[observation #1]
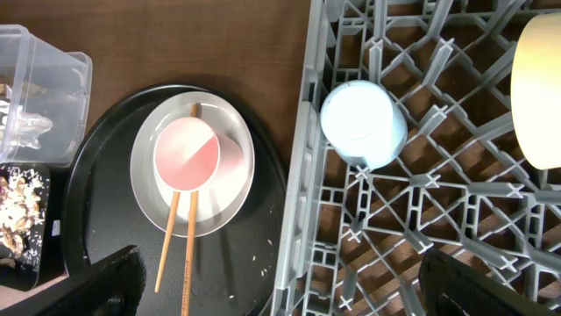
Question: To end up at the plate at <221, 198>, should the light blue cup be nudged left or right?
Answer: Left.

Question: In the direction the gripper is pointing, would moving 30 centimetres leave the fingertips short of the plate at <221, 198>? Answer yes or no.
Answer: No.

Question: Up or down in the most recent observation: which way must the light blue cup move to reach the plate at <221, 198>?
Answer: Down.

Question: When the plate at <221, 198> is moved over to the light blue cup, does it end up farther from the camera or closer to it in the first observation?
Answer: Closer.

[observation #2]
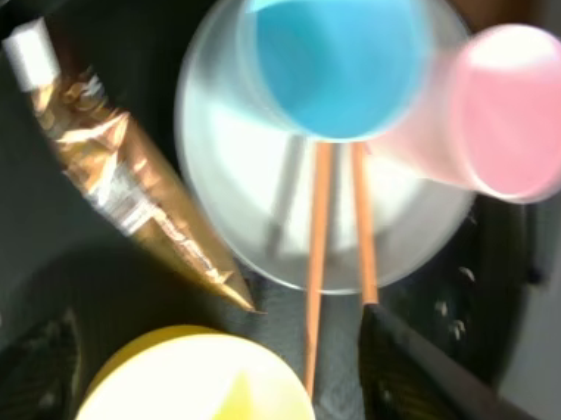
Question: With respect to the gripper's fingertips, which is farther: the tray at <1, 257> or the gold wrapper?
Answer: The tray.

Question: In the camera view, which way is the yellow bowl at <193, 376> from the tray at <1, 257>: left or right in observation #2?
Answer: Right.

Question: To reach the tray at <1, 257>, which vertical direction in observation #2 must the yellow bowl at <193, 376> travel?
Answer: Up.

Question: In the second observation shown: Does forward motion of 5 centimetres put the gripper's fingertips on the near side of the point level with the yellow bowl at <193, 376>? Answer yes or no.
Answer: Yes.

